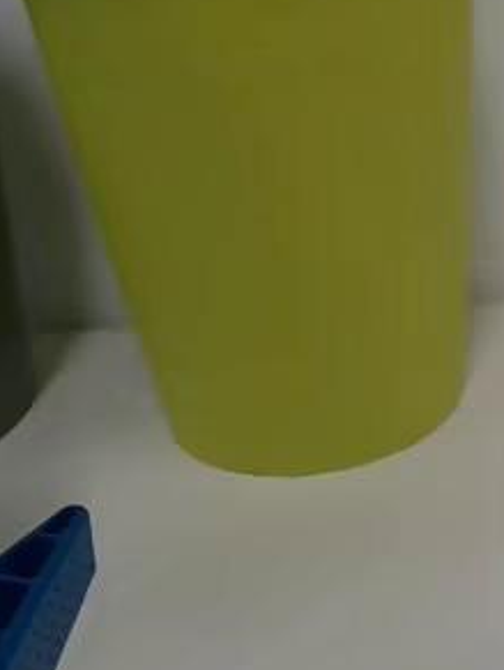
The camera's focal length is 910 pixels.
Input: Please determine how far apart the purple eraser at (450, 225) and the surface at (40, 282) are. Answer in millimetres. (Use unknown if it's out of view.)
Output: unknown
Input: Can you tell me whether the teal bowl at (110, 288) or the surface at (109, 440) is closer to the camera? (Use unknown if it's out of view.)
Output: unknown
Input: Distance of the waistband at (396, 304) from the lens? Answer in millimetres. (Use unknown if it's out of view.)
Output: unknown
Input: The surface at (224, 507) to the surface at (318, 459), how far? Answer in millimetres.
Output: Around 46 mm.
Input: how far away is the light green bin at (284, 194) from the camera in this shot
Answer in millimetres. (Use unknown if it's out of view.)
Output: Maybe 349 mm.
